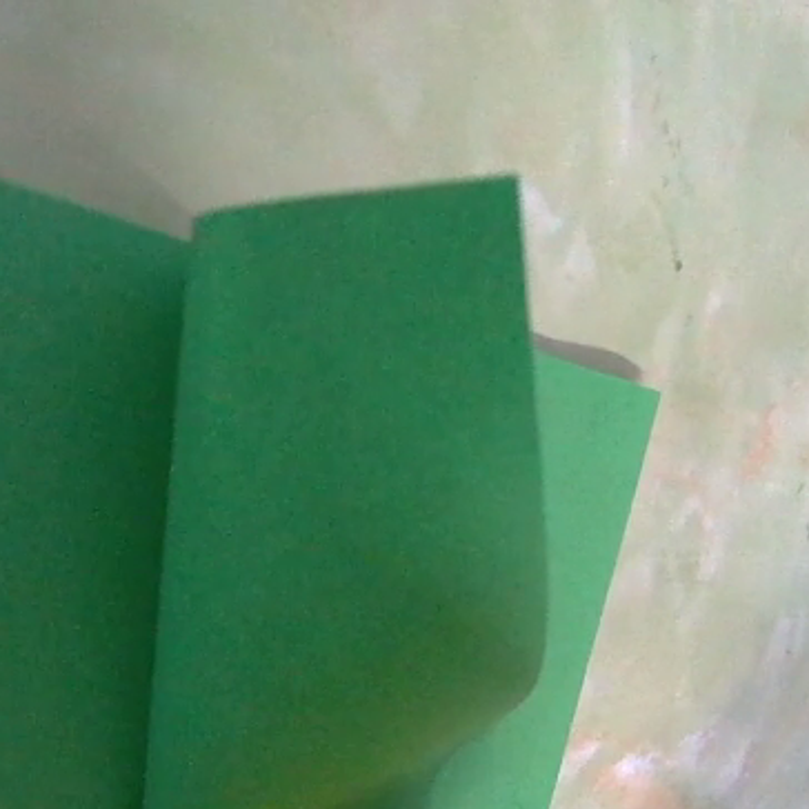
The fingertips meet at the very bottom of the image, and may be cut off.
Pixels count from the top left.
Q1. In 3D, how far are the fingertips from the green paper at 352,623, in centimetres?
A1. 3.6 cm.

